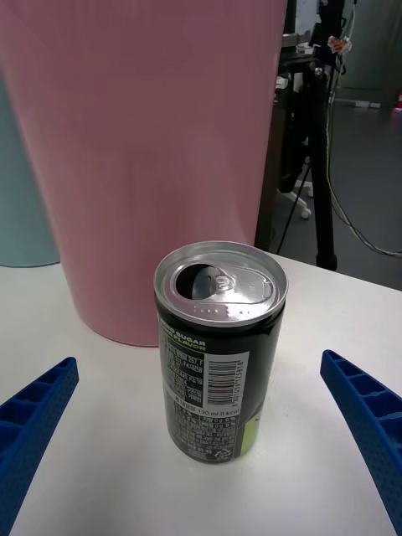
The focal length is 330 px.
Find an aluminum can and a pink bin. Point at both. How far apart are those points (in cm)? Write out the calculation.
Aluminum can: at (219, 348), depth ≈ 11.5 cm
Pink bin: at (142, 160), depth ≈ 15.1 cm
Gap in the image plane ≈ 8.4 cm
Depth gap = 15.1 − 11.5 = 3.6 cm
Total distance = √(gap in the image plane² + depth gap²) = √(8.4² + 3.6²) = 9.1 cm
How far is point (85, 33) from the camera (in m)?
0.12
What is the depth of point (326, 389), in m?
0.20
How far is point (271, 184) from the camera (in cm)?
59.5
